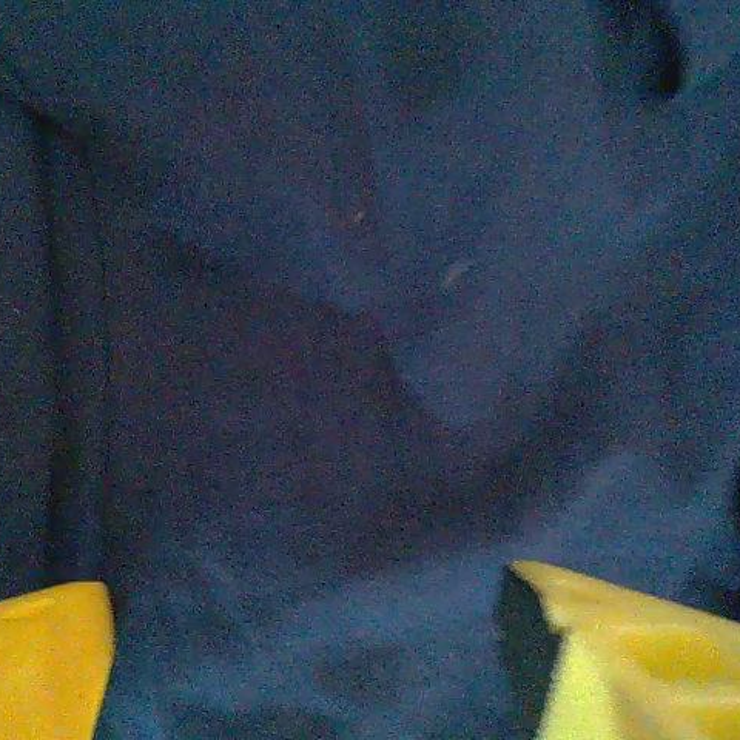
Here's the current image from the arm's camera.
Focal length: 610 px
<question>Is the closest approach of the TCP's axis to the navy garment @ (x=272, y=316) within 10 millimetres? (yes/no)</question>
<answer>No.</answer>
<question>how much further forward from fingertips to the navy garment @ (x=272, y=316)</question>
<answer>~0.062 metres.</answer>
